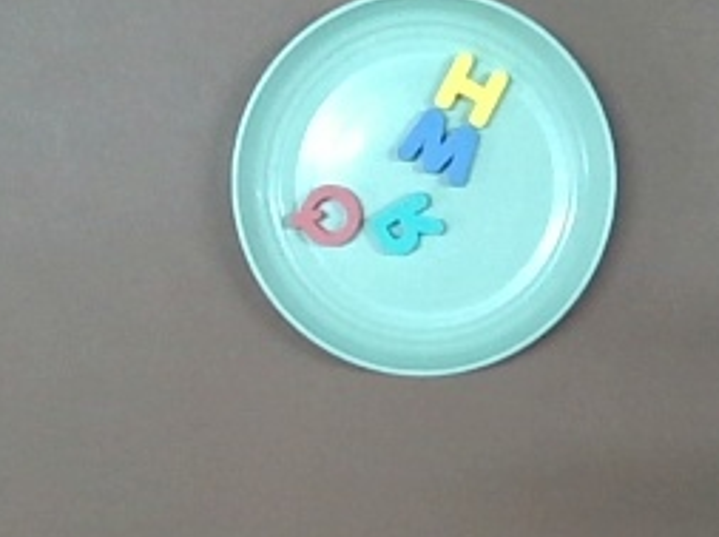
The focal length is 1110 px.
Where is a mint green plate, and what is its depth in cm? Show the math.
Location: (458, 305)
Endpoints: (234, 181), (615, 181)
Span in the image = 615 - 234 = 381 px
Physical span ~ 19.9 cm
Distance = focal length * physical span / span in the image = 1110 * 19.9 / 381 = 58.0 cm
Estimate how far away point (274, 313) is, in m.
0.611
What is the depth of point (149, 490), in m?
0.629
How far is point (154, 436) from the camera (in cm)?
62.4
